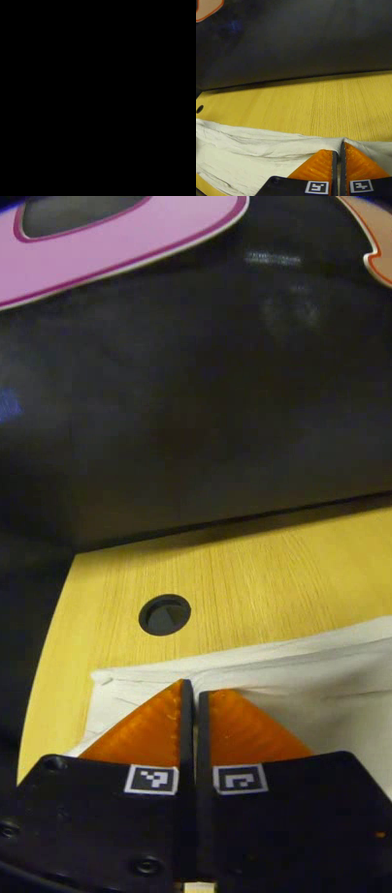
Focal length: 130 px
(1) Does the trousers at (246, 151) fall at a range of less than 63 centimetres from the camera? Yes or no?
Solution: Yes.
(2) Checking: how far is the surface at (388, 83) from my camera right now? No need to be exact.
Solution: 29 centimetres.
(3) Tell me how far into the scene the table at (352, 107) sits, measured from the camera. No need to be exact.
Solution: 28 centimetres.
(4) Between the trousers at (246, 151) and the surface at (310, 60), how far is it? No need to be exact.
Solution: 30 centimetres.
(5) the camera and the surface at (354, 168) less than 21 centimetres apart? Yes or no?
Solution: Yes.
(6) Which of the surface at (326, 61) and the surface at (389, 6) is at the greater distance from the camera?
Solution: The surface at (326, 61).
